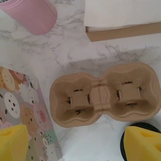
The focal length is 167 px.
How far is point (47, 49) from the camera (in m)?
0.471
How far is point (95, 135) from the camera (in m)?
0.375
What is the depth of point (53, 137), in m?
0.388
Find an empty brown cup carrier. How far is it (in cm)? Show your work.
Pixel: (105, 93)
Endpoints: (50, 105), (159, 87)
Span in the image = sqrt((159 - 50)^2 + (105 - 87)^2) = 110 px
Physical span ≈ 21.3 cm
Depth = focal length * physical span / span in the image = 167 * 21.3 / 110 = 32.3 cm
